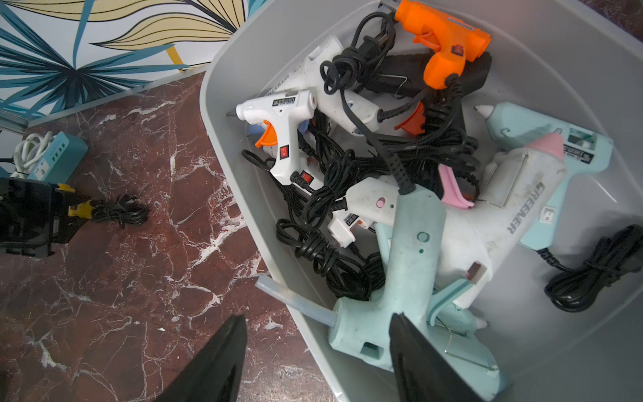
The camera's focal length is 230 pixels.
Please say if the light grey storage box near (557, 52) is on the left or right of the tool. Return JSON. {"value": "right"}
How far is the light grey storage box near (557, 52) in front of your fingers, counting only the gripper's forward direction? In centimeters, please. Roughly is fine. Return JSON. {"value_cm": 18}
